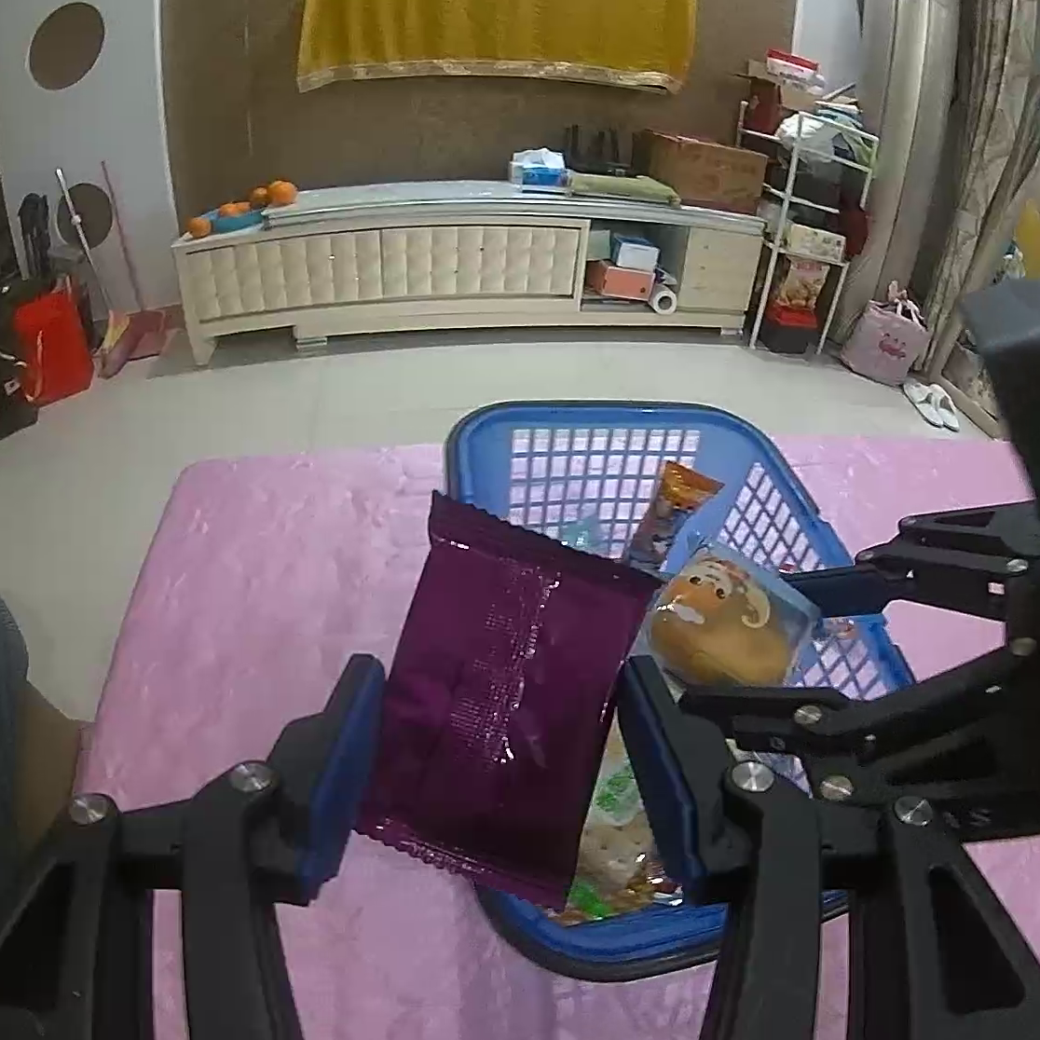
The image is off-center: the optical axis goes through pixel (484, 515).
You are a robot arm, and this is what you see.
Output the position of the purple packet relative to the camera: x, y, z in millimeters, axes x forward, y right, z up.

[106, 1, -38]

